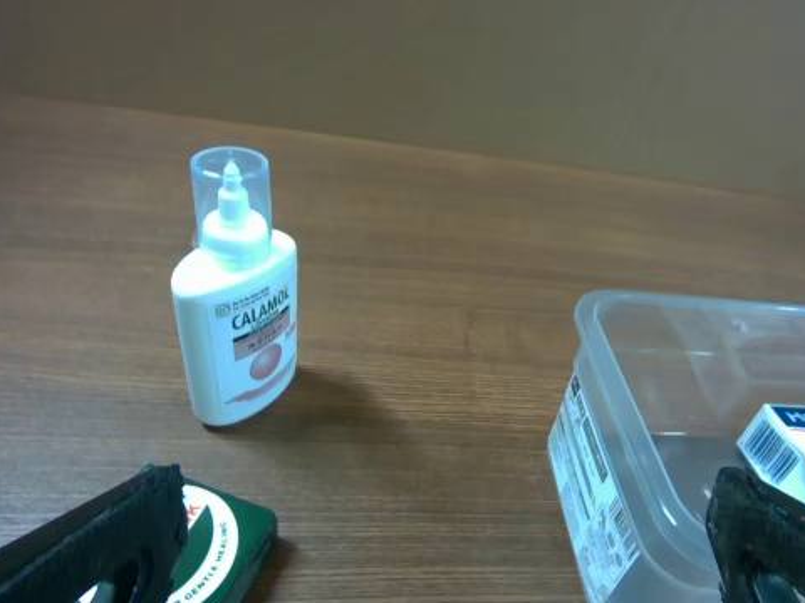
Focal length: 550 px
<question>Which is closer, the container at (686, 359) or the white Calamol bottle, to the gripper fingertips?</question>
<answer>white Calamol bottle</answer>
